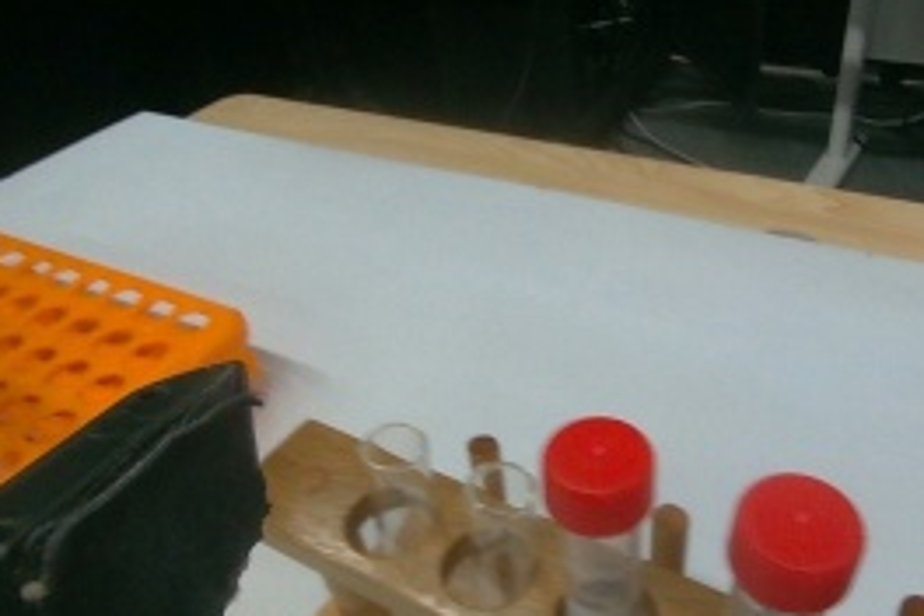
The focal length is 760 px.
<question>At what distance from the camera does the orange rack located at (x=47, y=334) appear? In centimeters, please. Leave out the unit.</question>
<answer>33</answer>
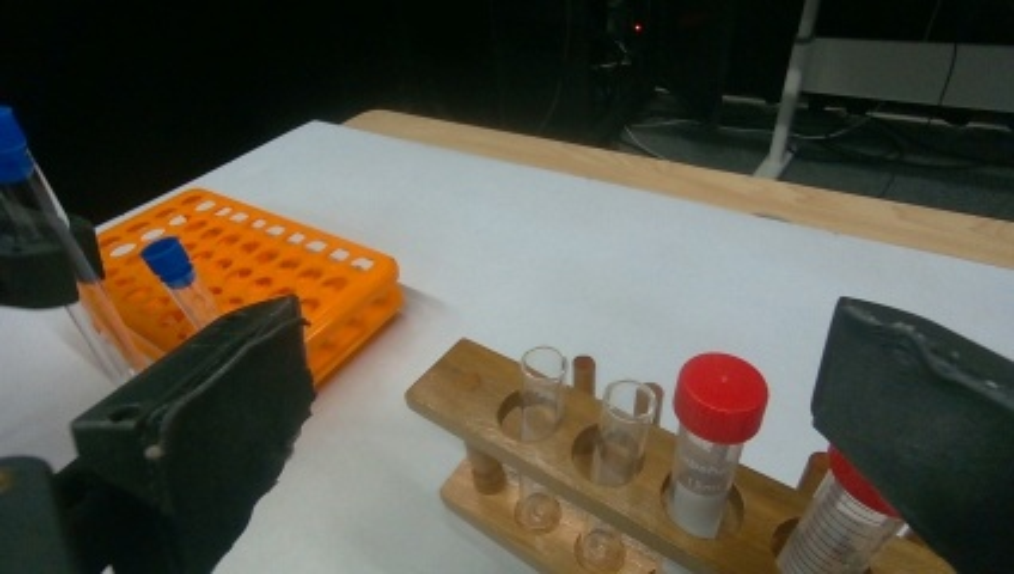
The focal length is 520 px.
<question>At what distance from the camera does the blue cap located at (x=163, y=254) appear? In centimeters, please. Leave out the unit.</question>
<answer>22</answer>
